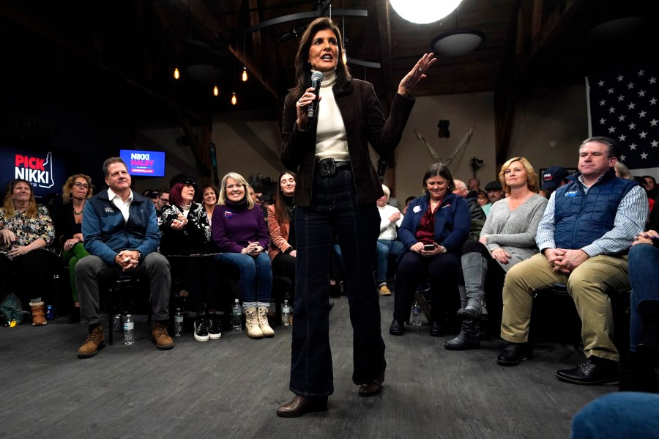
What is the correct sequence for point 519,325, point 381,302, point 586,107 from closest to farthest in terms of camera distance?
point 519,325 → point 381,302 → point 586,107

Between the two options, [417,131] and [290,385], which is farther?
[417,131]

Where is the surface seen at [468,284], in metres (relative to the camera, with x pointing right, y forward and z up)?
(0.87, 2.59, -0.41)

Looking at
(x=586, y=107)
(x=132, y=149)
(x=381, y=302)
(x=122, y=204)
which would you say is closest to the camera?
(x=122, y=204)

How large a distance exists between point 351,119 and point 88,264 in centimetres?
200

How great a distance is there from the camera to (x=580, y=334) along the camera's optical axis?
8.18 ft

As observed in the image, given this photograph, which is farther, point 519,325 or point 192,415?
point 519,325

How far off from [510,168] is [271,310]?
7.58 ft

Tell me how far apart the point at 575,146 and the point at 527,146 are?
0.91 meters

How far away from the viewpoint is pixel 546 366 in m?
2.14

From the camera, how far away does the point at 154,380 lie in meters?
1.98

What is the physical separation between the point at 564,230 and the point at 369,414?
5.16 ft

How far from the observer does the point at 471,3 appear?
6984 millimetres

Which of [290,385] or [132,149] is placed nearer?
[290,385]

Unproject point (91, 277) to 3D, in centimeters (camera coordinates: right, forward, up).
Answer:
(-149, 259, -36)

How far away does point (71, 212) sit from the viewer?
11.9ft

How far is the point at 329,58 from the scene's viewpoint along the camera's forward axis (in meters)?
1.57

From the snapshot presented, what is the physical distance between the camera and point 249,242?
316cm

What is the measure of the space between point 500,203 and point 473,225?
611 mm

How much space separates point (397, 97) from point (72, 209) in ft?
10.9

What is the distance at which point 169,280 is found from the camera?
8.96 ft

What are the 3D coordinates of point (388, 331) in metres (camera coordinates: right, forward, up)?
(0.41, 2.88, -0.78)

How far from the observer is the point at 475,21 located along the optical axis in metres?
7.41
